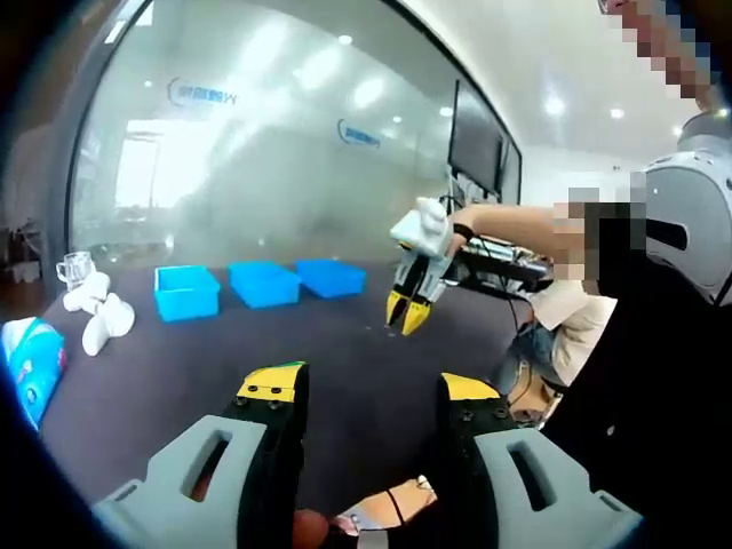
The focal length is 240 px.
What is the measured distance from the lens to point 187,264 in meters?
0.566

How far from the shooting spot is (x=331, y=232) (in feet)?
3.068

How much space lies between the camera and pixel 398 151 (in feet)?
3.618

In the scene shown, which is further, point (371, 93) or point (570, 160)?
point (570, 160)

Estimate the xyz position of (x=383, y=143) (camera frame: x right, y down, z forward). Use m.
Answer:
(0.050, -0.554, 1.022)

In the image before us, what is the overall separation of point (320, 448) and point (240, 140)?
2.548ft

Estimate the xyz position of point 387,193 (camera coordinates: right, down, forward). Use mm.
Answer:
(67, -332, 1116)

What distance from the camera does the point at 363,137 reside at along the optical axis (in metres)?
0.931

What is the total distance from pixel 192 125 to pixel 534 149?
13.471 feet

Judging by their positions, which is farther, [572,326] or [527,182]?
[527,182]

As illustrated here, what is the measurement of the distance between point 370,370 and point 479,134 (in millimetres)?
1036

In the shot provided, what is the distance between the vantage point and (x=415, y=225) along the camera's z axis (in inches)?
13.00

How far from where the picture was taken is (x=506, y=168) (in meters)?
1.179

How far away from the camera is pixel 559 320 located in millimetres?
692

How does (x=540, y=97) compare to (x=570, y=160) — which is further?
(x=570, y=160)

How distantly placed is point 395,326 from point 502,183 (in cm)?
116.3

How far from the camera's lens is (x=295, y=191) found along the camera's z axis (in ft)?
2.575

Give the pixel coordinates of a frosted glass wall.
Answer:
[263, 137]
